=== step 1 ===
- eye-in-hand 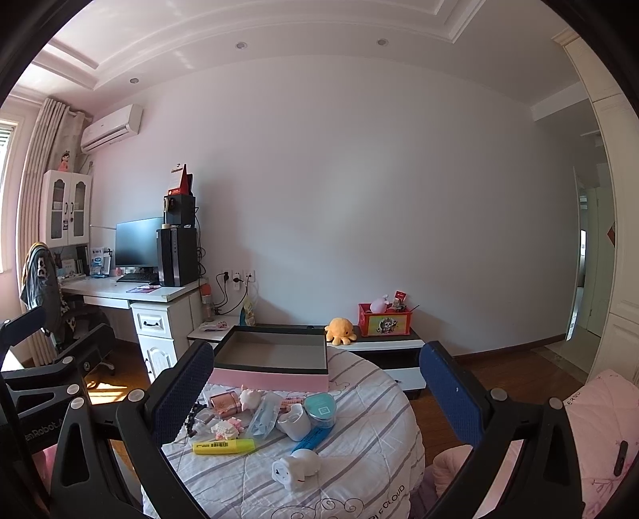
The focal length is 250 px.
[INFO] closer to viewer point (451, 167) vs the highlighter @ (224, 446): The highlighter @ (224, 446)
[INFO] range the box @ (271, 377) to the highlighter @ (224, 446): 0.2m
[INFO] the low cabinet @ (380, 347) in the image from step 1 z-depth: 1.4m
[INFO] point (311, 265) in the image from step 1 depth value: 1.7m
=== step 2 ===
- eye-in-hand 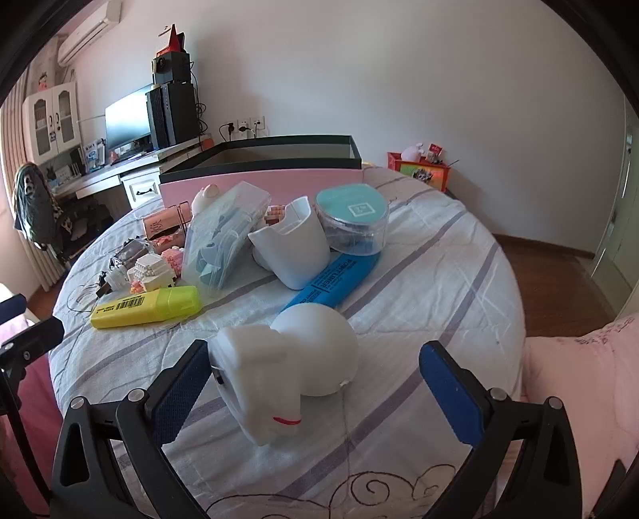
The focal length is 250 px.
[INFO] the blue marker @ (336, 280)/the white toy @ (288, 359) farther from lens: The blue marker
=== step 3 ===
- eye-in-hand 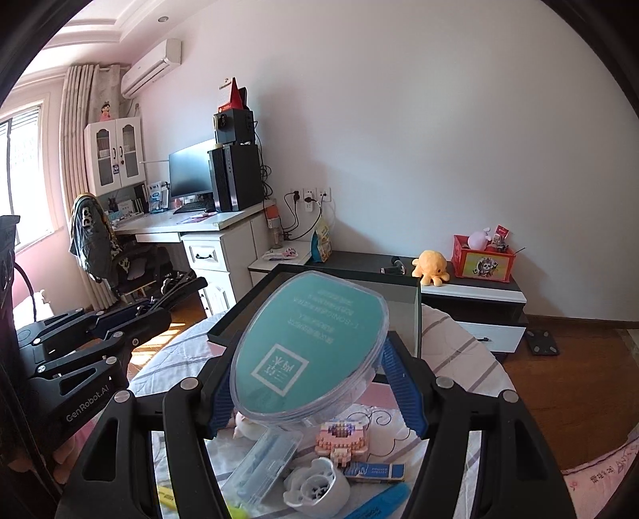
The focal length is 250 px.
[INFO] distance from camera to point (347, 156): 1.3m
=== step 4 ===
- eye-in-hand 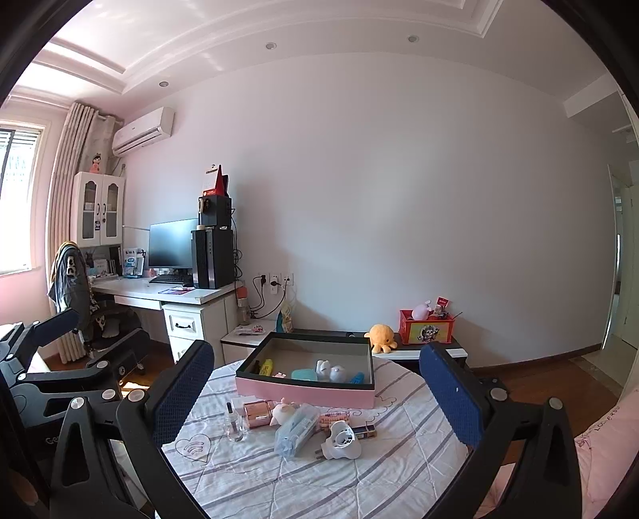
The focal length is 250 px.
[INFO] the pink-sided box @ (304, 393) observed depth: 0.4m
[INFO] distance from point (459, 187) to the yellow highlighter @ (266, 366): 1.6m
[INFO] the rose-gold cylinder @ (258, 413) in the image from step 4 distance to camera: 0.4m
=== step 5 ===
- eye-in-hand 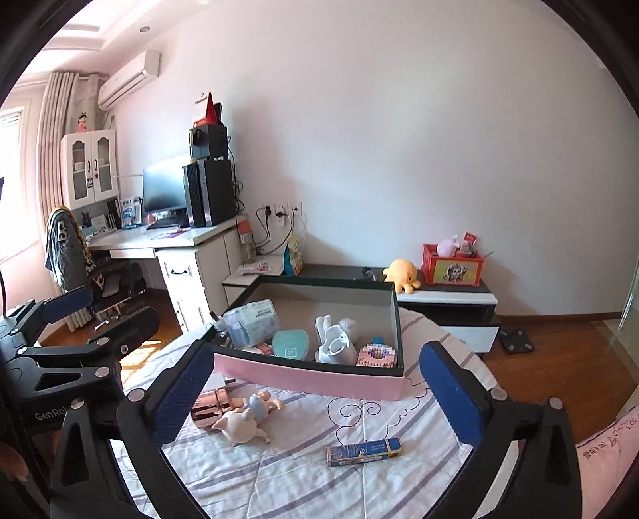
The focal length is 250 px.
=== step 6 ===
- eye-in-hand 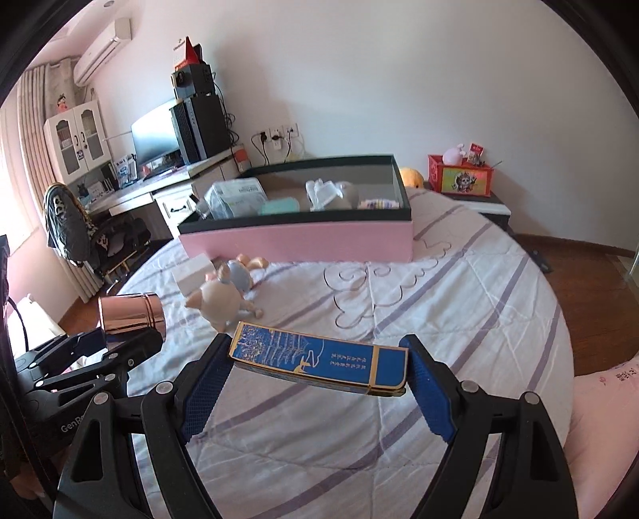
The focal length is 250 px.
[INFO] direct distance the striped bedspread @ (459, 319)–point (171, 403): 0.2m
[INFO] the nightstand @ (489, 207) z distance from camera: 0.9m
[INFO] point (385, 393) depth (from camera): 0.1m
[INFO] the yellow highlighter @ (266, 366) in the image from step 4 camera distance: 0.6m
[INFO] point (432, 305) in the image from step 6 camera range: 0.2m
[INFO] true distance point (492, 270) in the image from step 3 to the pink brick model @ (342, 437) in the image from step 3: 1.2m
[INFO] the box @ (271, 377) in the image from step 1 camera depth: 0.5m
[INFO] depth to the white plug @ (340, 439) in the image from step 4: 0.3m
